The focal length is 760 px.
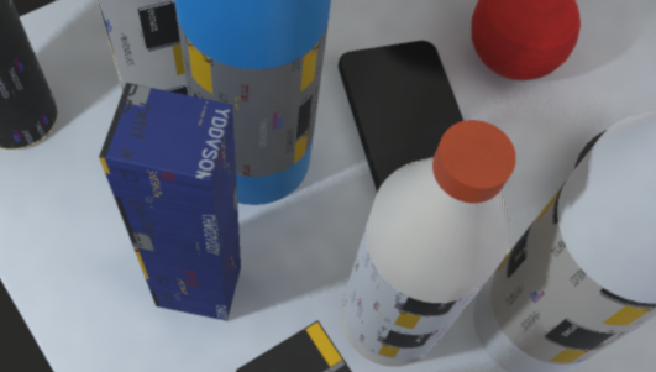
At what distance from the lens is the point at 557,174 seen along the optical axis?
1.745ft

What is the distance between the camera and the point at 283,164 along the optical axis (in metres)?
0.463

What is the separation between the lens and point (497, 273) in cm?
44.0

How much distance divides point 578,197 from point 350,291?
14.8 cm

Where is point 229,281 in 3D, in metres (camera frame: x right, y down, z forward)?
(-0.056, 0.054, 0.430)

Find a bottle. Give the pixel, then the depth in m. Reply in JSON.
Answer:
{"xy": [429, 245], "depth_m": 0.320}

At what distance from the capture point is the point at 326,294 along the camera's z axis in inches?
18.78

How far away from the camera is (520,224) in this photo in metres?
0.512

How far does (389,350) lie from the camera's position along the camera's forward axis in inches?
16.89

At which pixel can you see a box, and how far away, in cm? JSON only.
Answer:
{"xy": [178, 195], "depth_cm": 31.6}

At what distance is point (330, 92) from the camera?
0.547 meters

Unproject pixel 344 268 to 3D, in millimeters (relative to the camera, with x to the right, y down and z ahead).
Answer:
(10, 53, 486)

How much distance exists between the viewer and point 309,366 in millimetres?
289
